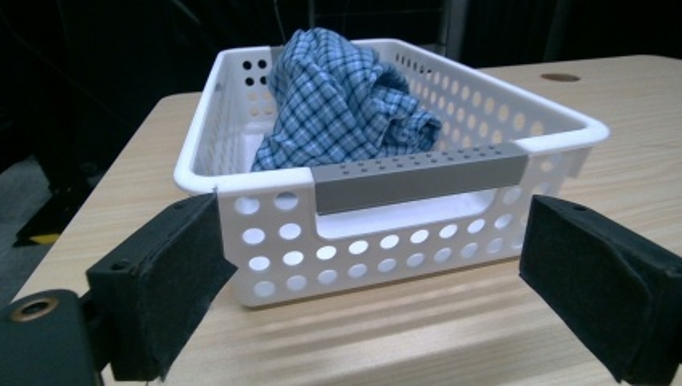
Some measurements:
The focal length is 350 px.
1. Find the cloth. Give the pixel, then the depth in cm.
(346, 103), 20.6 centimetres
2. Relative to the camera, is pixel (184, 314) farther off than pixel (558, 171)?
No.
